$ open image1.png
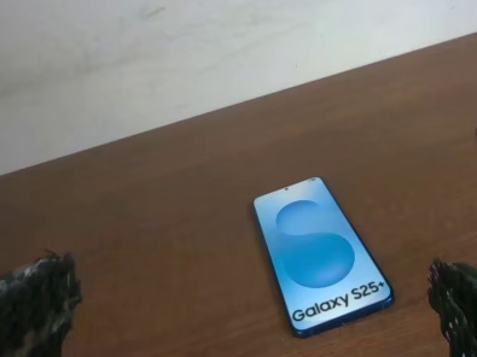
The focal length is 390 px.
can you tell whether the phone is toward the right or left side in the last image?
right

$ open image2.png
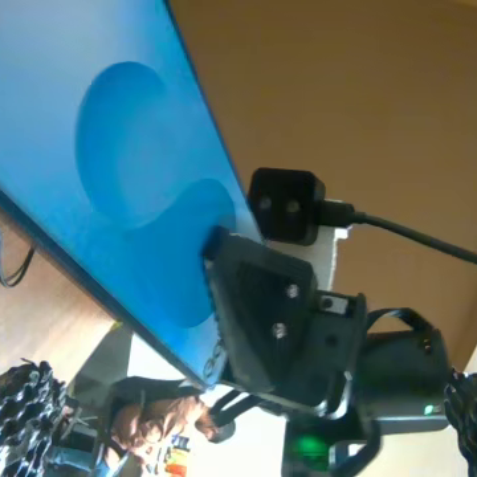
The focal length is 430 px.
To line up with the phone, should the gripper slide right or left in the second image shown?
left

